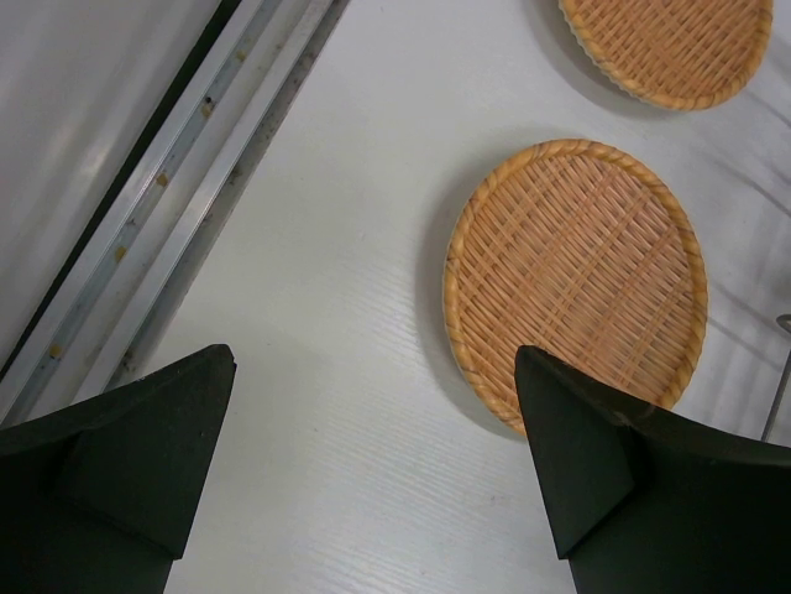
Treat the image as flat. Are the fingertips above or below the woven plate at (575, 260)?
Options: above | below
below
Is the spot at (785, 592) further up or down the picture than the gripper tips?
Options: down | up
down
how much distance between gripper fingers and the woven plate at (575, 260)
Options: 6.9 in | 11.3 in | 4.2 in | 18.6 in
6.9 in
